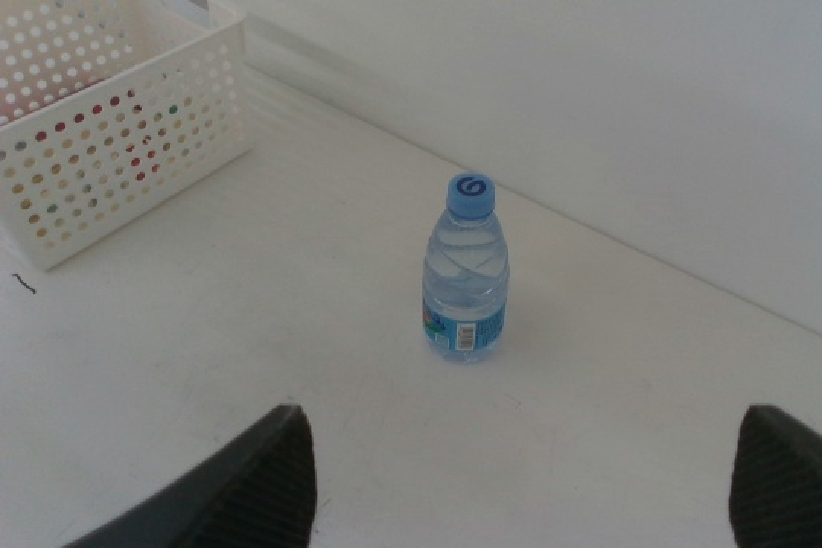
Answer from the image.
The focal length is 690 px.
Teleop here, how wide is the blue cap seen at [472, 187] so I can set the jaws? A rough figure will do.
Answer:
The blue cap seen at [472, 187]: about 0.03 metres.
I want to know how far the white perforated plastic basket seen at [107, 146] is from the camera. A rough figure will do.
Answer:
About 0.55 metres from the camera.
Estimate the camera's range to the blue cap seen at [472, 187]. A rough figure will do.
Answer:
I'd estimate 0.45 metres.
